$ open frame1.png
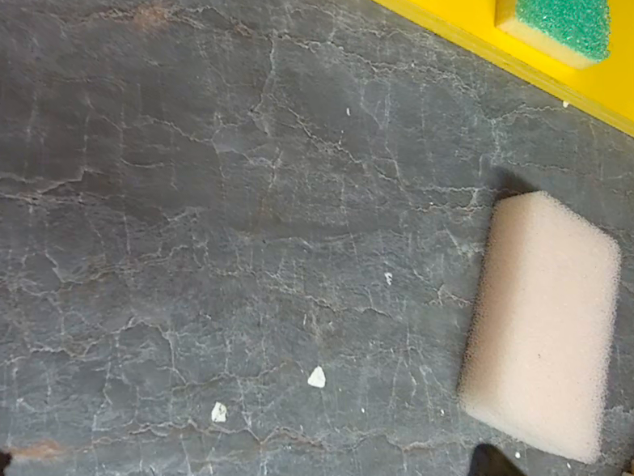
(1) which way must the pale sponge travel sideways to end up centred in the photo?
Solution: left
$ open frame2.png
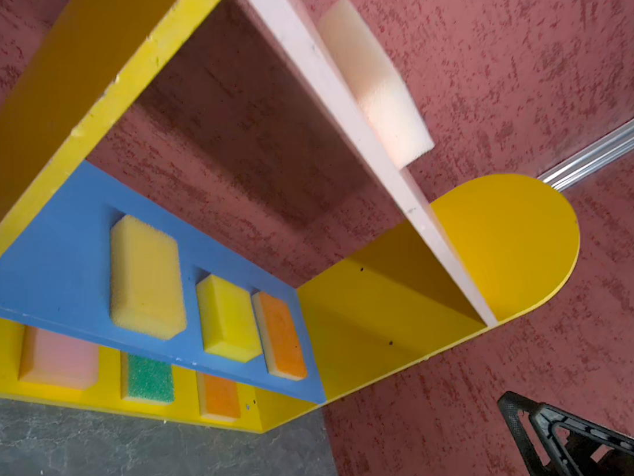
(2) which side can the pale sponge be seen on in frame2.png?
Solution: left
